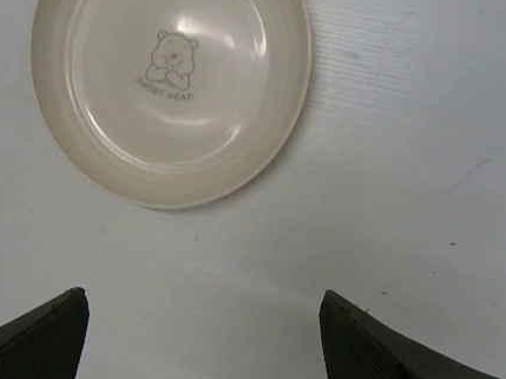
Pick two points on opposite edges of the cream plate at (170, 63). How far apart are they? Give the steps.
Real size: about 19.5 cm
Opposite edges: (34, 82), (307, 82)
Size in the image = 307 - 34 = 273 px
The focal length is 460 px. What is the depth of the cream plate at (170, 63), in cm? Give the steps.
Distance = focal length * real size / size in the image = 460 * 19.5 / 273 = 32.9 cm
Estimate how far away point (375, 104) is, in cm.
30.6
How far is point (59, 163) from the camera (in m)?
0.366
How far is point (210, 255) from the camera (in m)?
0.354
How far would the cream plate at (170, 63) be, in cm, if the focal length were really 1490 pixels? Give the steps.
Distance = focal length * real size / size in the image = 1490 * 19.5 / 273 = 106.4 cm
